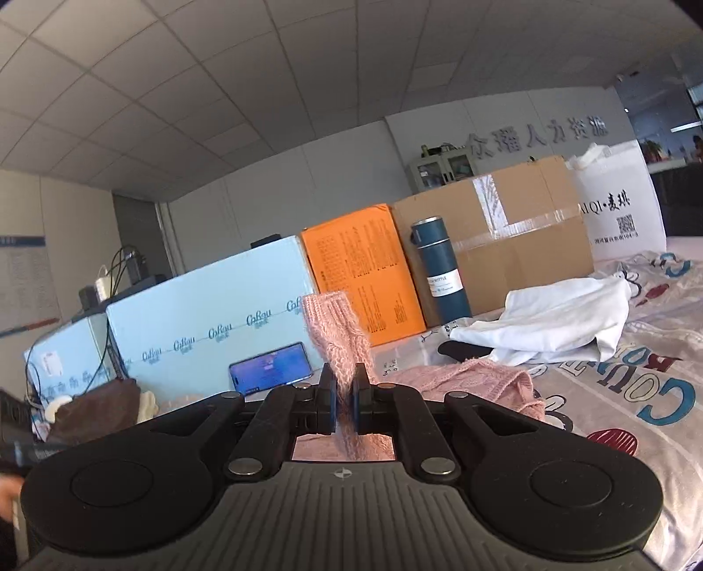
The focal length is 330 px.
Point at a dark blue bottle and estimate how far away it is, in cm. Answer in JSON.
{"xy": [440, 272], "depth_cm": 58.4}
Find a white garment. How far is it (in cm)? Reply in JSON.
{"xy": [549, 325], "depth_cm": 34.4}
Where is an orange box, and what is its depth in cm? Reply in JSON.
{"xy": [365, 281], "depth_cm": 68.8}
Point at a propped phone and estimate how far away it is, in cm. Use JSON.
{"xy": [270, 369], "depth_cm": 63.0}
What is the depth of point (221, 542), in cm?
3.8
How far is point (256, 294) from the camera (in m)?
0.643
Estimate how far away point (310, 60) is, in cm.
227.5
